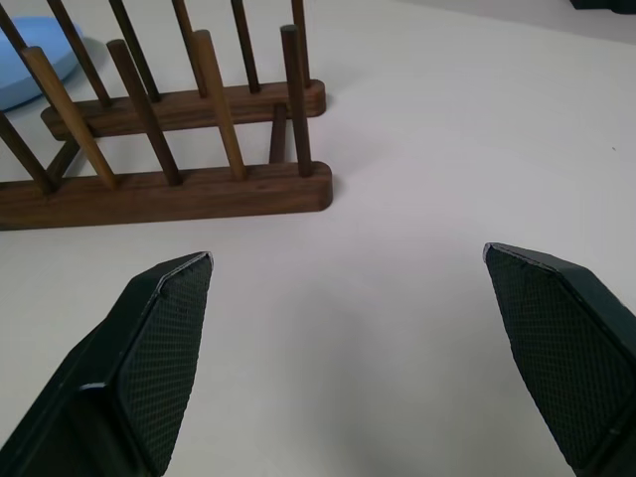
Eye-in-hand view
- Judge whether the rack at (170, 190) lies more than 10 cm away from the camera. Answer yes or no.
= Yes
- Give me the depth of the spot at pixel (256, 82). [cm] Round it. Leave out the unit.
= 28
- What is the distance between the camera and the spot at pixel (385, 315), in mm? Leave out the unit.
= 167
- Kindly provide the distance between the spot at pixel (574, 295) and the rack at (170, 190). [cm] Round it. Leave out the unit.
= 20
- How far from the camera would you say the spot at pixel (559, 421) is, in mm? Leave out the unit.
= 72
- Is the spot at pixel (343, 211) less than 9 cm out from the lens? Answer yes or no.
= No
